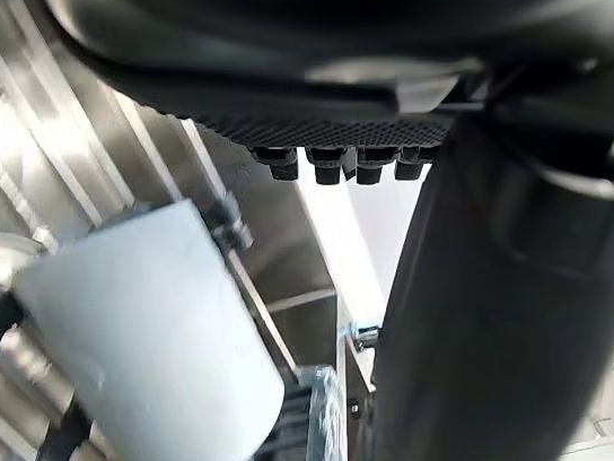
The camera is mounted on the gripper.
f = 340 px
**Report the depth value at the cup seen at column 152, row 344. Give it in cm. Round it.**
13 centimetres

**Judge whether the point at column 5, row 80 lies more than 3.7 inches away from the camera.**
yes

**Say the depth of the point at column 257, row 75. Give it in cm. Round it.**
5 centimetres

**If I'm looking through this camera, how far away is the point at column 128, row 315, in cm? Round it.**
13 centimetres

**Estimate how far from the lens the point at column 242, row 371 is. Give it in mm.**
158 millimetres

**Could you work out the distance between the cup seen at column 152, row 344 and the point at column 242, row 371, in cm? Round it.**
4 centimetres

